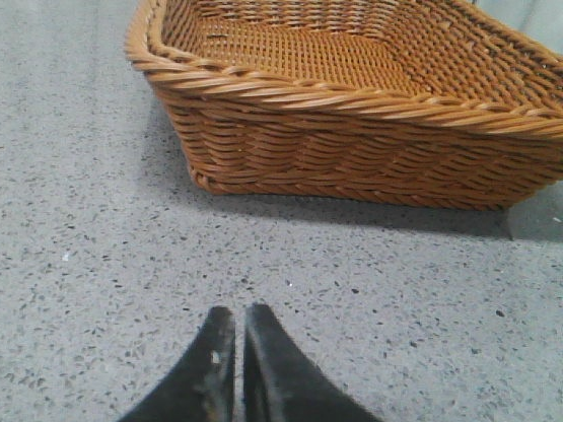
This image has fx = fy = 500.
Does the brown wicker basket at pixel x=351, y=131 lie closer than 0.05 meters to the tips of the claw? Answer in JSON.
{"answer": false}
